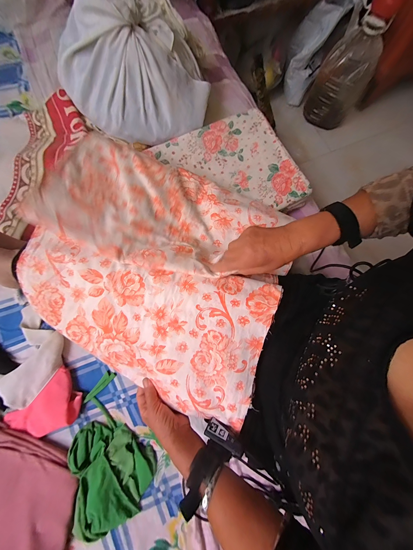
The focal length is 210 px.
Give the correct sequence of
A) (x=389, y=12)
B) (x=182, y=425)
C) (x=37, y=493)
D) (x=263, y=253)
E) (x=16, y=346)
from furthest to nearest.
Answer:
(x=389, y=12) → (x=16, y=346) → (x=37, y=493) → (x=182, y=425) → (x=263, y=253)

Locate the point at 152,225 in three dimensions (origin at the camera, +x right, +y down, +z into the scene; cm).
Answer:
(-11.2, -10.2, 43.3)

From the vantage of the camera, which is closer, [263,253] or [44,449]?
[263,253]

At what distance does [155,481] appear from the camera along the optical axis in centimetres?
44.4

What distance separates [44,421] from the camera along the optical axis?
18.14 inches

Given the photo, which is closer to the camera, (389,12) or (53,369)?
(53,369)

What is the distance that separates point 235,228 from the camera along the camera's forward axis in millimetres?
477

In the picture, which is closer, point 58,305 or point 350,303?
point 350,303

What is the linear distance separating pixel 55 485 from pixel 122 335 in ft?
1.121

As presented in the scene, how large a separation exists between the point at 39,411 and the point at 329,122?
1918 mm

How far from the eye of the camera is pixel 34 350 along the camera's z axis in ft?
1.677

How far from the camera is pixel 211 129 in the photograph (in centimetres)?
56.6

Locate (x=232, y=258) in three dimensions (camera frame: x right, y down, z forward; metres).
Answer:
(0.043, -0.027, 0.351)

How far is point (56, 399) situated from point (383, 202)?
720 millimetres

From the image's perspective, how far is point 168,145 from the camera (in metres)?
0.547

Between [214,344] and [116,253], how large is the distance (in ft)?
0.807

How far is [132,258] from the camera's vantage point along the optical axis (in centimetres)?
39.5

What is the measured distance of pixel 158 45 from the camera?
1.507ft

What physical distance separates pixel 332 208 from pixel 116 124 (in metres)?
0.543

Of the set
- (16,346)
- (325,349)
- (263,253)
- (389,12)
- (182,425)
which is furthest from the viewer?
(389,12)

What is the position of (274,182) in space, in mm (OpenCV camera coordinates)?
(180, -243, 552)

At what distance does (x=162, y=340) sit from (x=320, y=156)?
1.429m

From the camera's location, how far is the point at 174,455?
33.5 cm
